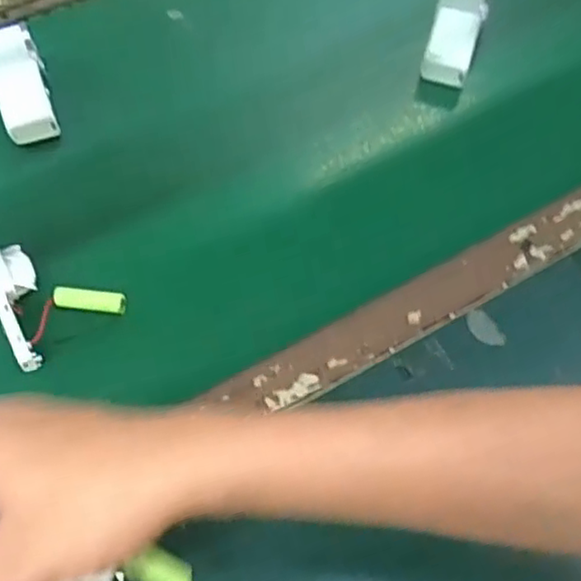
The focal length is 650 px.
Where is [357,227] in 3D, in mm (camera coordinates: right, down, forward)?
(60, -48, 602)

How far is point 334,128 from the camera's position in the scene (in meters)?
0.613

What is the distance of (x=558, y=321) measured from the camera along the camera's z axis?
501 mm

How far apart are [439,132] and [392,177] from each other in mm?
60

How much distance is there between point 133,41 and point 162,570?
0.496m

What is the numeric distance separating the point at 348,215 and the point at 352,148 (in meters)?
0.055

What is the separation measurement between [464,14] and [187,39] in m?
0.245

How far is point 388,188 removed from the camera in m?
0.610

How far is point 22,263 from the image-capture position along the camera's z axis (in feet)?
1.621

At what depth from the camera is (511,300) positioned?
509mm

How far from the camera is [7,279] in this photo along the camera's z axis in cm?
48.2

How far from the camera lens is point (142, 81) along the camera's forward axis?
2.047ft

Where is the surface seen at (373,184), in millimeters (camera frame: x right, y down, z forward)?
(73, -84, 602)

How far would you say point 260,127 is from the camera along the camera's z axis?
1.992 feet

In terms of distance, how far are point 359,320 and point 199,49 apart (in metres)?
0.314

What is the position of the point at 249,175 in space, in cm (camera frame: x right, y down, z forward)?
(-3.4, -8.9, 59.2)

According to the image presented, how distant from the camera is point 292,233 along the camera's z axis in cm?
59.0
